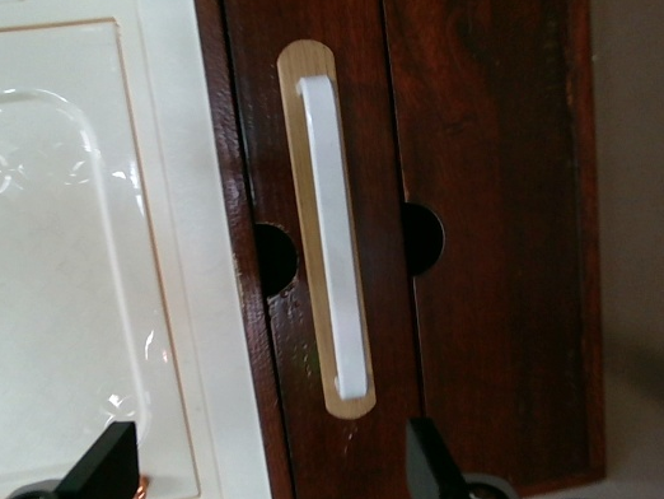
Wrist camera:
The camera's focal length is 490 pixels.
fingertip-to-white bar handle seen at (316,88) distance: 0.142 metres
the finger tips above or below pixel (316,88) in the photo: below
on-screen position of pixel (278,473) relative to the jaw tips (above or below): below
